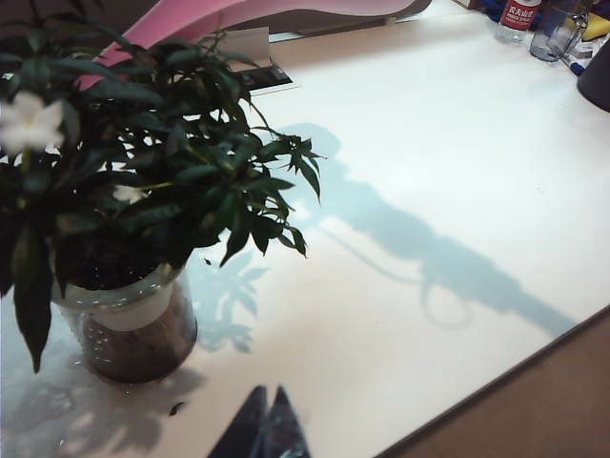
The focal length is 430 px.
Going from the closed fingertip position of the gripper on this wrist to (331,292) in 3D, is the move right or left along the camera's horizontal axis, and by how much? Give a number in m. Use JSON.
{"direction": "right", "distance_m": 0.030}

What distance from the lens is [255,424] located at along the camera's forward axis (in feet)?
0.273

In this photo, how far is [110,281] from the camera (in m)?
0.312

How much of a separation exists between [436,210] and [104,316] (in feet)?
1.435

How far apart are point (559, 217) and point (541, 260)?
98 mm

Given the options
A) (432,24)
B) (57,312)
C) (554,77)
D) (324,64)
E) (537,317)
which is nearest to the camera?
(57,312)

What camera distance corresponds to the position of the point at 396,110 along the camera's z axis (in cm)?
75.7

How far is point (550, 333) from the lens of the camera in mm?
486

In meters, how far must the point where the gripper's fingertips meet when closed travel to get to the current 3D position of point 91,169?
0.122

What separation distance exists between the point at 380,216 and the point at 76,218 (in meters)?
0.461

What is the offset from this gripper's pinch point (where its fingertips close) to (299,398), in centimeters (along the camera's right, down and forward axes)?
(-0.3, 12.0, 31.3)

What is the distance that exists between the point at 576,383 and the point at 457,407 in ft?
3.159

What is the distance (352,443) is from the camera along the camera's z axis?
0.387m

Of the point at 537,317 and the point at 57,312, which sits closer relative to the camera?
the point at 57,312

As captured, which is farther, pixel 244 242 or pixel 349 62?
pixel 349 62

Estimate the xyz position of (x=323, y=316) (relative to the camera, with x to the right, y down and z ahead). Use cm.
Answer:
(1.1, 9.3, 46.9)

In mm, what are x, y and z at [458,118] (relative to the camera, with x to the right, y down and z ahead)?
(255, -195, 759)

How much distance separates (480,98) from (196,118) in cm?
72.6

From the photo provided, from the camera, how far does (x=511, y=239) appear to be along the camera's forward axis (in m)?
0.578

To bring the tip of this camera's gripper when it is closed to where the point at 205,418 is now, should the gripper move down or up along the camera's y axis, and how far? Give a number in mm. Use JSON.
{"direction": "down", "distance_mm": 130}

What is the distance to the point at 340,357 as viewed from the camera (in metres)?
0.439

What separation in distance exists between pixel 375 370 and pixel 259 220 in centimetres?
22.7

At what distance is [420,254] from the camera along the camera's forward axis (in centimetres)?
54.3

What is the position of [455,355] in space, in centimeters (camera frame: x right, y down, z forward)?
(14.9, 13.1, 45.5)

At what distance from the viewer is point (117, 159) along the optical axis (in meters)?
0.188

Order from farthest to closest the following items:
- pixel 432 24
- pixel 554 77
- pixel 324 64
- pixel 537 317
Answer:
1. pixel 432 24
2. pixel 554 77
3. pixel 324 64
4. pixel 537 317
